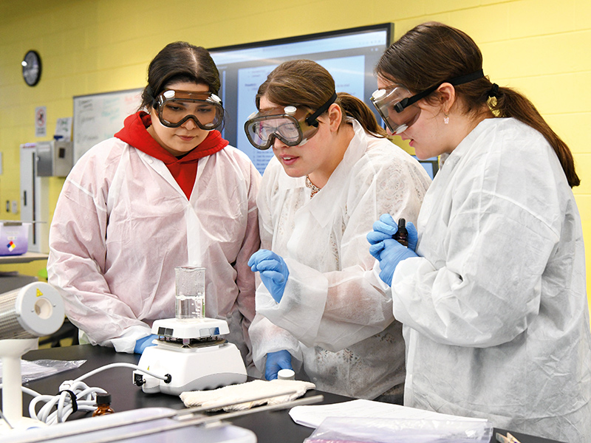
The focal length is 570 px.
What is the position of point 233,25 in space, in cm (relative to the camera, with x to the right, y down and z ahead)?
(-44, -139, 404)

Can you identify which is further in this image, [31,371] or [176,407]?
[31,371]

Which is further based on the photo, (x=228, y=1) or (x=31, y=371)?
(x=228, y=1)

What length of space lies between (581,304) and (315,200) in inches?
31.6

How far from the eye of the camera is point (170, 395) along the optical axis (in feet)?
4.30

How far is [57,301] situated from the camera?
2.88ft

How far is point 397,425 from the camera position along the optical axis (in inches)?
40.3

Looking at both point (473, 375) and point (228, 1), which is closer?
point (473, 375)

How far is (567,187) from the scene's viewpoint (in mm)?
1171

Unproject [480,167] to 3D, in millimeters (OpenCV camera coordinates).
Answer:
(375, -110, 1157)

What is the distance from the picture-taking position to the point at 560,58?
8.82ft

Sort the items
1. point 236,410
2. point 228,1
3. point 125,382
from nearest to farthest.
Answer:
point 236,410 < point 125,382 < point 228,1

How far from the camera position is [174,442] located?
2.63 ft

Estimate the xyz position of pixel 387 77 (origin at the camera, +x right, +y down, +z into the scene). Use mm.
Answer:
(220, -343, 1362)

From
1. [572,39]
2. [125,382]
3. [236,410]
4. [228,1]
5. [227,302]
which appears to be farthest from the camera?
[228,1]

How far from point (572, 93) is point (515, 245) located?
1929 millimetres

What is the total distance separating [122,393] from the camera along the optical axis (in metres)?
1.31

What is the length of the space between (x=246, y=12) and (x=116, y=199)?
2.51 m

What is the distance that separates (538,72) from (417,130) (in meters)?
1.73

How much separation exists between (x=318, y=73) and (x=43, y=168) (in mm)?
4408

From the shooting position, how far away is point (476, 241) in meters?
1.11

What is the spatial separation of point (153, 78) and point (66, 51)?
159 inches

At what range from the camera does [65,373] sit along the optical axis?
1.46 metres
